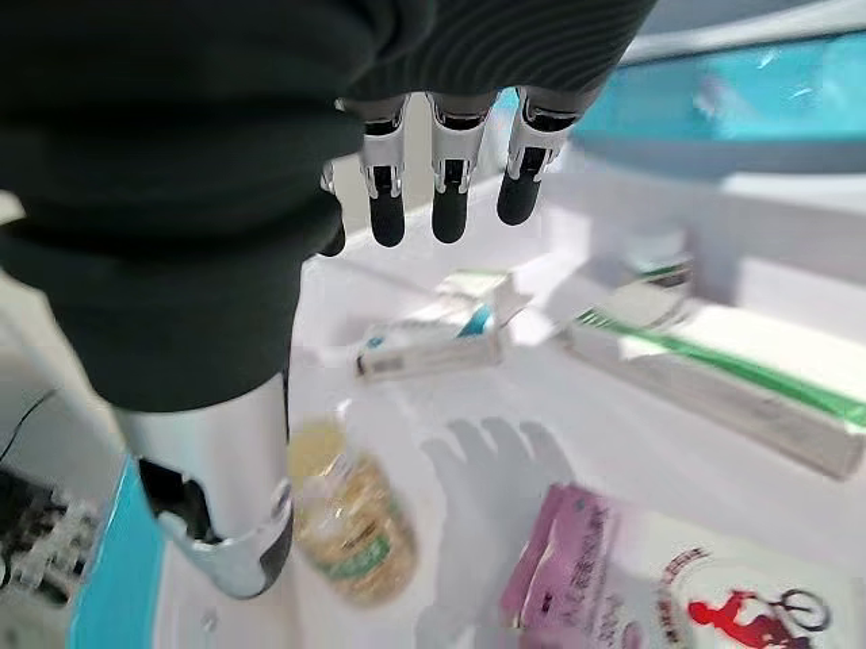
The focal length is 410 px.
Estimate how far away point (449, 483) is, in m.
0.277
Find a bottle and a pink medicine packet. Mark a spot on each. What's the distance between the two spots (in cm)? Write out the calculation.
Bottle: at (353, 533), depth ≈ 19.5 cm
Pink medicine packet: at (627, 575), depth ≈ 17.8 cm
Gap across the image ≈ 12.0 cm
Depth gap = 19.5 - 17.8 = 1.7 cm
Total distance = sqrt(gap across the image^2 + depth gap^2) = sqrt(12.0^2 + 1.7^2) = 12.1 cm
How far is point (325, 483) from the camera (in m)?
0.185
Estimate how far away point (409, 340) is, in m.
0.367
